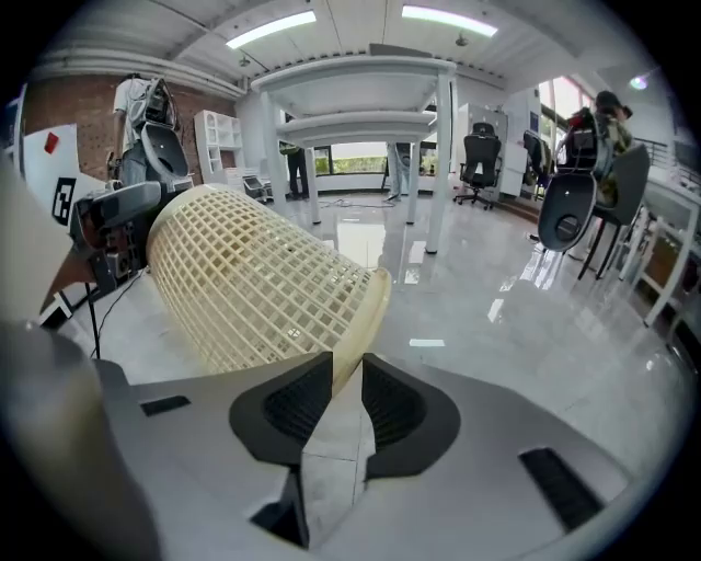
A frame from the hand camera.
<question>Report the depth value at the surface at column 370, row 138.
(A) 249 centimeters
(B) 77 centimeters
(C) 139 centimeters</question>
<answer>(B)</answer>
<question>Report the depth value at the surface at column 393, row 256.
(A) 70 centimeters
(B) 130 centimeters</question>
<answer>(A)</answer>
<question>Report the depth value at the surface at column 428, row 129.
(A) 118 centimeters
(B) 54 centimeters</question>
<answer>(B)</answer>
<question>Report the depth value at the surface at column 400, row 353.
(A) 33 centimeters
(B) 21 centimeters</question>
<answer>(A)</answer>
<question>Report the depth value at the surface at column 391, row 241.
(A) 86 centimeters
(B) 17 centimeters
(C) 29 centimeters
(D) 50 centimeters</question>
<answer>(A)</answer>
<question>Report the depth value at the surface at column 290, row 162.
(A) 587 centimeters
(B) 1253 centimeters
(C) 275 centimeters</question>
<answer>(C)</answer>
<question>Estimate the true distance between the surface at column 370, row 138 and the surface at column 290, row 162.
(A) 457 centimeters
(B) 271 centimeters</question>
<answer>(B)</answer>
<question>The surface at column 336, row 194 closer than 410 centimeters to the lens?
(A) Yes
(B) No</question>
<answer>(A)</answer>
